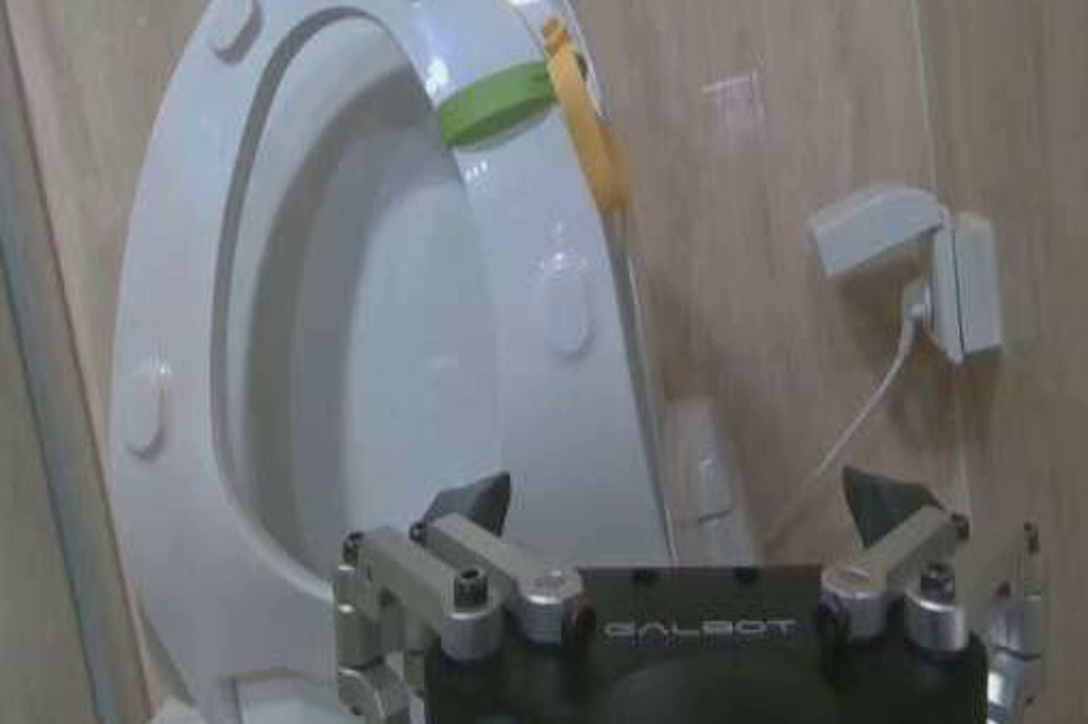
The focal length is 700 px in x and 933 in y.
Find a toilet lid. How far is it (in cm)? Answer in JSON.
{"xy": [373, 311], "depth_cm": 55.8}
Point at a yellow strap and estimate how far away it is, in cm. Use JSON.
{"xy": [596, 146], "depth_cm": 44.3}
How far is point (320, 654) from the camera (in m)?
0.485
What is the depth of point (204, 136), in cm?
48.6
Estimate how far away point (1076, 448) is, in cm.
53.7
